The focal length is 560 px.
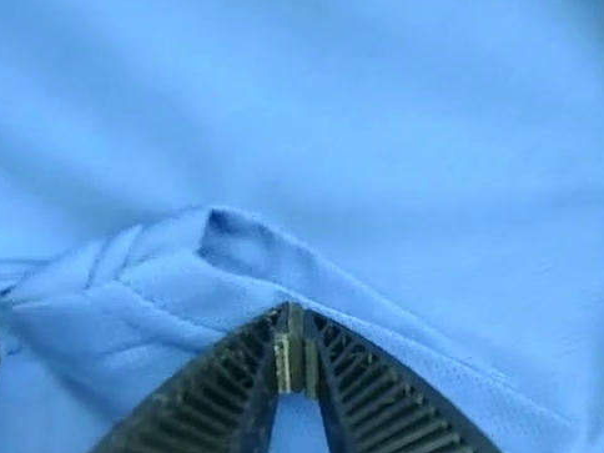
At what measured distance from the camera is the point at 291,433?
0.129 m

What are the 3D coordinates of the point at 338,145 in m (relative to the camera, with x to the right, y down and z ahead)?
(0.009, -0.019, 0.131)

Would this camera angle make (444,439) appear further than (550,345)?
No

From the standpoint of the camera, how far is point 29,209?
0.129 metres

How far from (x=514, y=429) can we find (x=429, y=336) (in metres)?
0.030

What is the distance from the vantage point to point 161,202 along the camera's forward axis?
130mm

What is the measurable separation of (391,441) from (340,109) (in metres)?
0.075

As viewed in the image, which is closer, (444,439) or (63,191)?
(444,439)

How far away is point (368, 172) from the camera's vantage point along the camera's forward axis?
0.130 metres

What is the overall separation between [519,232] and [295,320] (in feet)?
0.191

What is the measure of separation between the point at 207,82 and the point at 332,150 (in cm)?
3.2

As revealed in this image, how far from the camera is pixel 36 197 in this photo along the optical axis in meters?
0.129

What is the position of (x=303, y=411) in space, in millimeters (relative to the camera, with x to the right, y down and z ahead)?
(0, 42, 128)

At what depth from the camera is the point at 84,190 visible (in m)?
0.129

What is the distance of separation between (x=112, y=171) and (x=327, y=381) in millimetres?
67

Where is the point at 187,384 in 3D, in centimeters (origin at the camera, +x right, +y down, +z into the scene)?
(-2.0, 2.8, 10.0)

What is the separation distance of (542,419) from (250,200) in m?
0.086

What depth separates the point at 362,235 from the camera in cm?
13.1

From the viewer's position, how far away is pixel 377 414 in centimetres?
9.3

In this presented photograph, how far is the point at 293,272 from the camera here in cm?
13.1
